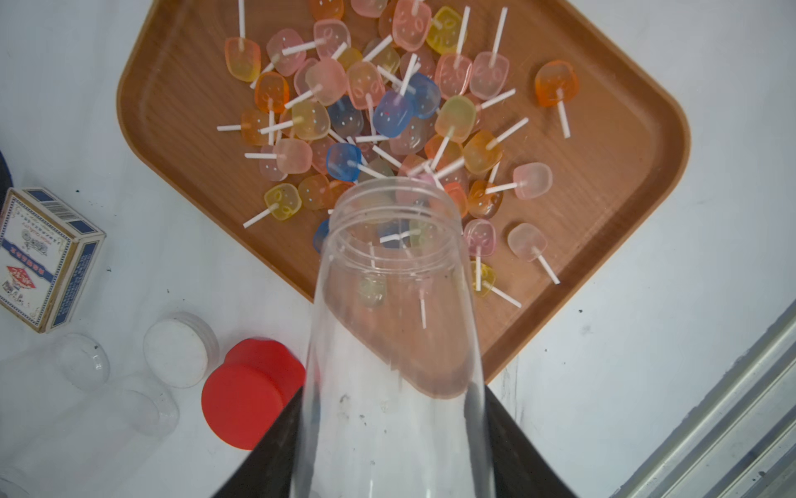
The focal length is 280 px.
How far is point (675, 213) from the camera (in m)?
0.17
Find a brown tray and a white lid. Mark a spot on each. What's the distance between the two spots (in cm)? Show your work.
Brown tray: pixel (617, 167), depth: about 17.0 cm
White lid: pixel (180, 345), depth: about 21.6 cm
Offset in the image plane: about 32.4 cm
Depth offset = 21.6 - 17.0 = 4.6 cm
Distance = sqrt(offset in the image plane^2 + depth offset^2) = sqrt(32.4^2 + 4.6^2) = 32.7 cm
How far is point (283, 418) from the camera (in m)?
0.08
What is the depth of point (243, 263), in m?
0.21
